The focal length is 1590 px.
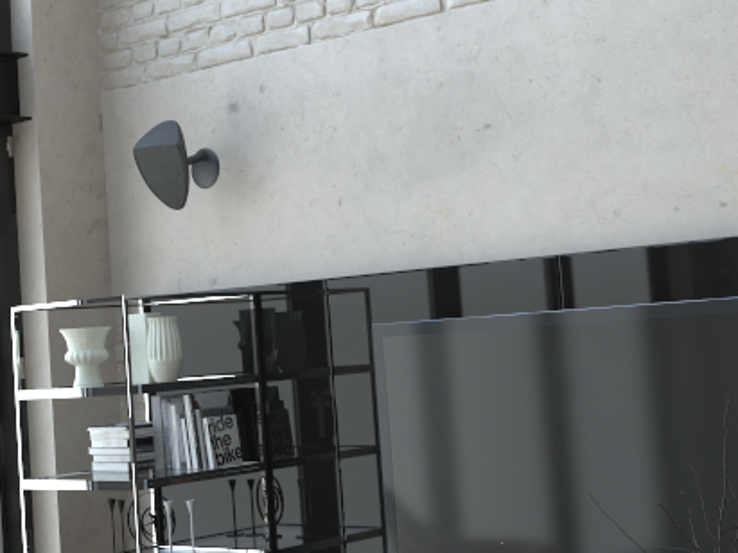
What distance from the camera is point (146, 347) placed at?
5.17 metres

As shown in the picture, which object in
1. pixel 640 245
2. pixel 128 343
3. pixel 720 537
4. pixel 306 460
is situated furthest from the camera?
pixel 306 460

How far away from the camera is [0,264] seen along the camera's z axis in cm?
566

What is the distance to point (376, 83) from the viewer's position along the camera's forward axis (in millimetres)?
5052

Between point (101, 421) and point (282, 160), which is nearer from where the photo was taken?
point (282, 160)

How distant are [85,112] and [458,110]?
5.47 ft

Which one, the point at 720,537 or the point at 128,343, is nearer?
the point at 720,537

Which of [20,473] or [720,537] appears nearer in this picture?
[720,537]

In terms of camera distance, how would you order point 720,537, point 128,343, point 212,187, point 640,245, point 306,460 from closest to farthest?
point 720,537
point 640,245
point 128,343
point 306,460
point 212,187

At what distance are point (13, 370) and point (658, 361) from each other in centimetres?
249

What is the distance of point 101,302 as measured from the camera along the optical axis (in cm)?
491

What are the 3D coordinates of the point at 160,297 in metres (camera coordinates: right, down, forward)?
(-0.65, 0.06, 4.94)

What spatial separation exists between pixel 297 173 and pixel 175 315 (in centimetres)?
70

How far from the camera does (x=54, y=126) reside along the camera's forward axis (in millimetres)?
5732

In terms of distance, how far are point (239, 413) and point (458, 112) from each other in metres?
1.29

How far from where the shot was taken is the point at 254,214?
541 centimetres

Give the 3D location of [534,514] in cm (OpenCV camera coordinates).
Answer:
(46, 66, 451)

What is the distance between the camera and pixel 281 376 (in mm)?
5216

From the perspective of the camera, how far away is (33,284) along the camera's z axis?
18.7 feet

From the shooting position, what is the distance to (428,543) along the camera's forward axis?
15.6 feet

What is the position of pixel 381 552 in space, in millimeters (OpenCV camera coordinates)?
(36, 848, 4955)

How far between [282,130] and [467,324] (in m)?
1.08

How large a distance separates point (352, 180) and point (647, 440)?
1.37 metres
